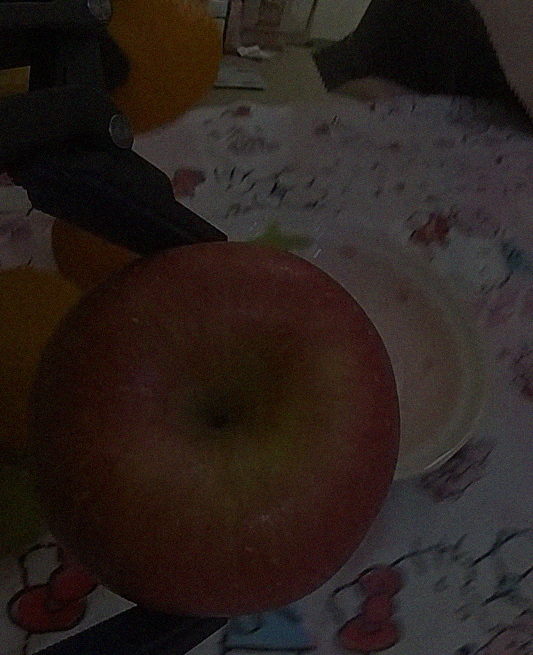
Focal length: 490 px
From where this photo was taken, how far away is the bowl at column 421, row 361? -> Its depth is about 0.298 meters.
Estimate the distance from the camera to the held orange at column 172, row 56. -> The depth is 0.177 meters.
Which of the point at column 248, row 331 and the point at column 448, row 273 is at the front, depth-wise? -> The point at column 248, row 331 is closest.
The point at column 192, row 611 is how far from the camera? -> 0.083 meters from the camera.
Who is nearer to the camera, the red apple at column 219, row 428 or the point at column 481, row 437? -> The red apple at column 219, row 428, it seems.
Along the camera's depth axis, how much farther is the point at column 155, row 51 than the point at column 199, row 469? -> By about 0.089 meters.
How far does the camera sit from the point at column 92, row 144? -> Close to 0.081 meters.
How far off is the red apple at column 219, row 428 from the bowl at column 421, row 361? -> Looks like 0.234 meters.
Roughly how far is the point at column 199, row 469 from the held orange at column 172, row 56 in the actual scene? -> Close to 0.169 meters.
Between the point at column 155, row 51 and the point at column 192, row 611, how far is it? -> My estimate is 0.190 meters.
